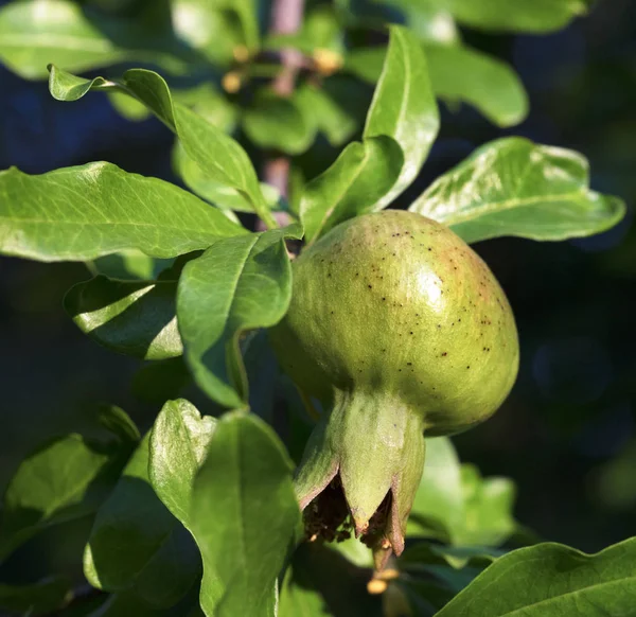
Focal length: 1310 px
* **the unripe green pomegranate z-depth:** 26.2 cm
* **measured distance the green leaf near column 182, row 125 to the unripe green pomegranate near column 389, row 363:** 7.0 cm
* **grip width for the unripe green pomegranate:** 4.9 cm
* **the green leaf near column 182, row 125 distance from lens:** 28.2 cm
